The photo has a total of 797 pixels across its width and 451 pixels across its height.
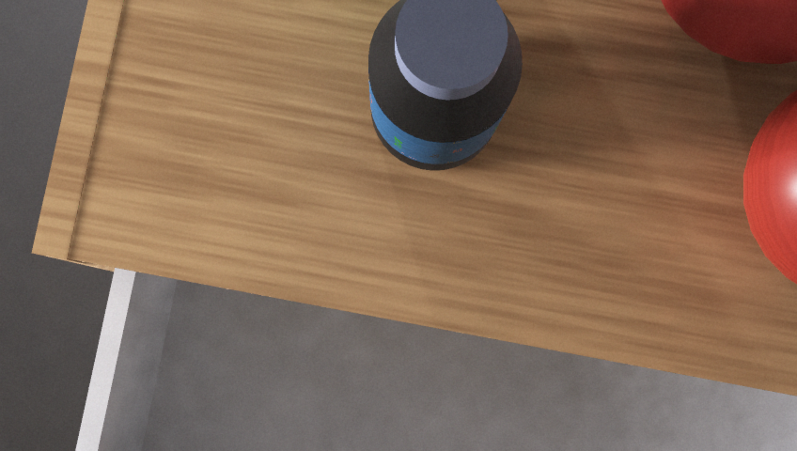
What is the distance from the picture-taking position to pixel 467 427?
1.558 feet

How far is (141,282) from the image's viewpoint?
0.412 metres

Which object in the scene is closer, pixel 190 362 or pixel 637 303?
pixel 637 303

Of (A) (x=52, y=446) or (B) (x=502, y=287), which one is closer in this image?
(B) (x=502, y=287)

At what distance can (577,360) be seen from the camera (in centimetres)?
47.9

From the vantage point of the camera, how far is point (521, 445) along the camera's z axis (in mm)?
475

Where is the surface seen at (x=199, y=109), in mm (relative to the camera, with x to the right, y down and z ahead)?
(-70, -41, 373)

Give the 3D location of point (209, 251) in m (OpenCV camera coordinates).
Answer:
(-0.066, 0.009, 0.368)

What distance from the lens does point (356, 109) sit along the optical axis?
37.4cm

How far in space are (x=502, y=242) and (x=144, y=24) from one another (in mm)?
148

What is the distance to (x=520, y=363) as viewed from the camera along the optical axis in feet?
1.569

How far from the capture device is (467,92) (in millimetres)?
288

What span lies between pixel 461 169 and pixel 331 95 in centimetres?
5.3

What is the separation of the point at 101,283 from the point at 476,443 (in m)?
0.571

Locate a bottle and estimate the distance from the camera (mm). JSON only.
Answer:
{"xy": [442, 79], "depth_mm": 281}

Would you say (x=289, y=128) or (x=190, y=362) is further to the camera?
(x=190, y=362)

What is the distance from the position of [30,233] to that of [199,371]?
0.545 meters

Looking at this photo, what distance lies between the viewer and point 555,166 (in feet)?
1.223
